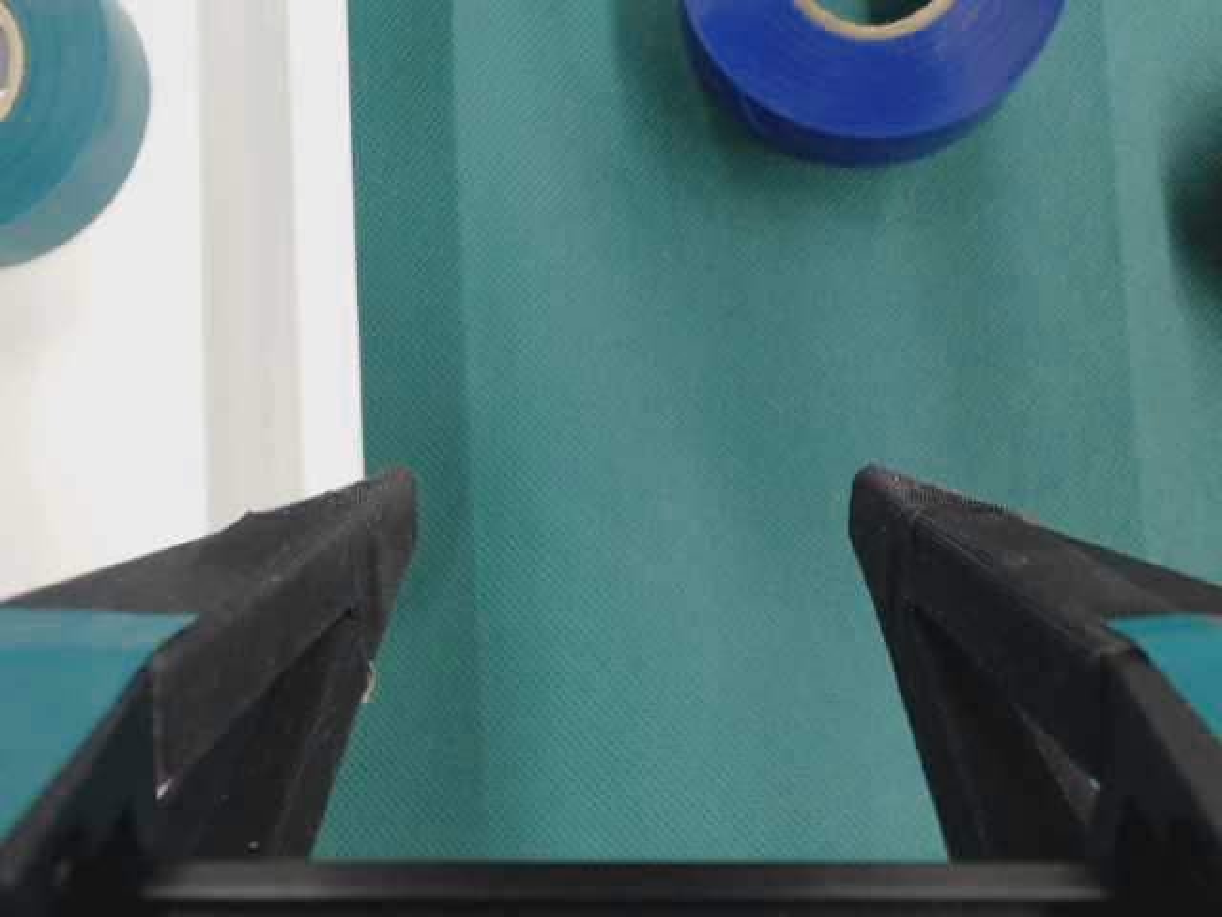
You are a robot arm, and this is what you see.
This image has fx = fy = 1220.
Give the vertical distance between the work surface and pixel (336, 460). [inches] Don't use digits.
Two inches
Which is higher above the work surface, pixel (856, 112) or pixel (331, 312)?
Pixel (331, 312)
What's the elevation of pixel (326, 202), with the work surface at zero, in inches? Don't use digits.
Two inches
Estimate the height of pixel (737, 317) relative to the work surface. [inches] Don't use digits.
Zero inches
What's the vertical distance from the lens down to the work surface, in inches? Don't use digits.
Nine inches
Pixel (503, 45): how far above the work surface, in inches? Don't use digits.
Zero inches
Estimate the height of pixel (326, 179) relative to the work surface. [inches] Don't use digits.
Two inches
